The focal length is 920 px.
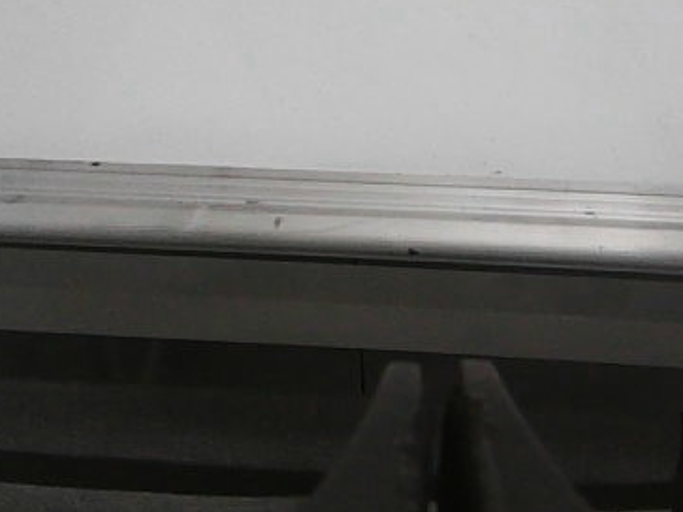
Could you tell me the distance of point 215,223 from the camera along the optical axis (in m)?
0.235

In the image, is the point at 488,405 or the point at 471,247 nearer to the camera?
the point at 488,405

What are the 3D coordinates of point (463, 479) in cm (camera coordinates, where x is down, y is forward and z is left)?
(2.2, 9.3, -1.2)

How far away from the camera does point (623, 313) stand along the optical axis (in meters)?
0.220

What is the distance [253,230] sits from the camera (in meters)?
0.232

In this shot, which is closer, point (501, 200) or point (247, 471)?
point (501, 200)

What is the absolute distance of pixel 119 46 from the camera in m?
0.238

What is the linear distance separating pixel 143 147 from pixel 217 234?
29 mm

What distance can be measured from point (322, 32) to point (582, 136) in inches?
2.72

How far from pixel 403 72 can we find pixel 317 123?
2.5 centimetres

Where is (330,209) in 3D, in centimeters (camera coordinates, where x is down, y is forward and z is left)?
(-1.1, 23.1, 0.3)

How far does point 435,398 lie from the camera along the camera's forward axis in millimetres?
102

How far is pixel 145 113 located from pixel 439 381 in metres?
0.153

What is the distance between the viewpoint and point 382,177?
0.748ft

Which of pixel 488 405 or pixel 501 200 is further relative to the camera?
pixel 501 200

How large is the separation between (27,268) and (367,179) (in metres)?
0.090

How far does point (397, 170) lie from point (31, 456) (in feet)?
0.641

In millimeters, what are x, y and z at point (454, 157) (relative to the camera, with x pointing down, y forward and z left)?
(-24, 224, -27)

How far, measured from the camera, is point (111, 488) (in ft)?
1.167

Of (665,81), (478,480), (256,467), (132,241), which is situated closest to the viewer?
(478,480)

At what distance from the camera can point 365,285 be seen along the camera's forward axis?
9.03 inches

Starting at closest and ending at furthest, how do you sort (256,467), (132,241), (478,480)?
(478,480)
(132,241)
(256,467)

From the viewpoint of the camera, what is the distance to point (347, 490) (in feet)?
0.277
